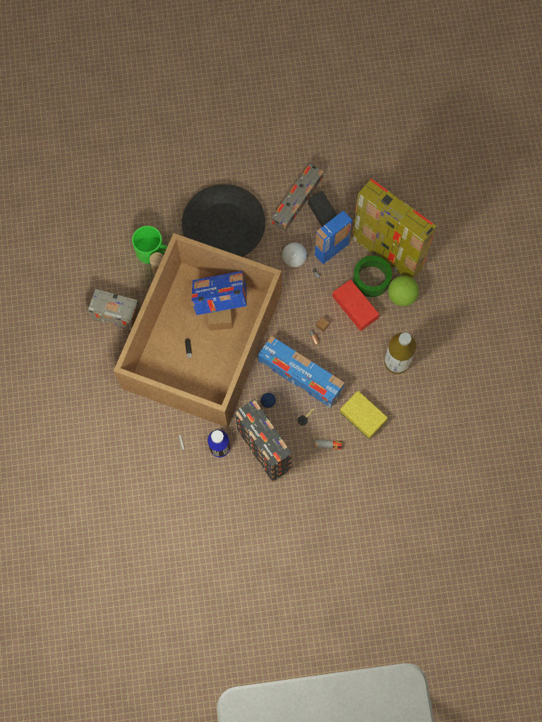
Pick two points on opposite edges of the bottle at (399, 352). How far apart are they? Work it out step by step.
Actual size ≈ 6.6 cm
Edge pixels: (387, 348), (412, 357)
Size in the image = sqrt((412 - 387)^2 + (357 - 348)^2) = 27 px
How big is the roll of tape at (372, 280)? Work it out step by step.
Actual size ≈ 11.1 cm
Edge pixels: (372, 256), (372, 297)
Size in the image = 297 - 256 = 41 px
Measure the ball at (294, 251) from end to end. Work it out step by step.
Actual size ≈ 6.4 cm
Edge pixels: (294, 242), (294, 266)
Size in the image = 266 - 242 = 24 px
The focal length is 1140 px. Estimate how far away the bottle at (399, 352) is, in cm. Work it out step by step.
Distance from the camera = focal length * actual size / size in the image = 1140 * 6.6 / 27 = 278.7 cm
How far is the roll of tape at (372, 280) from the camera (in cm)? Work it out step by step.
Distance from the camera = focal length * actual size / size in the image = 1140 * 11.1 / 41 = 308.6 cm
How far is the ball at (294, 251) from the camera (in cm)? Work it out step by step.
Distance from the camera = focal length * actual size / size in the image = 1140 * 6.4 / 24 = 304.0 cm
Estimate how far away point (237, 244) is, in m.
3.141
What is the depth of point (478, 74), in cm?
329.3
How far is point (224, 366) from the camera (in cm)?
304.3
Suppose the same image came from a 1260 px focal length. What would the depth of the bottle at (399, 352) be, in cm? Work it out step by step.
Distance from the camera = focal length * actual size / size in the image = 1260 * 6.6 / 27 = 308.0 cm
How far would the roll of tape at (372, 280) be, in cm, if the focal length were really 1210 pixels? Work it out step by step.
Distance from the camera = focal length * actual size / size in the image = 1210 * 11.1 / 41 = 327.6 cm
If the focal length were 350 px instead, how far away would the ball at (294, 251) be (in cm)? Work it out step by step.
Distance from the camera = focal length * actual size / size in the image = 350 * 6.4 / 24 = 93.3 cm
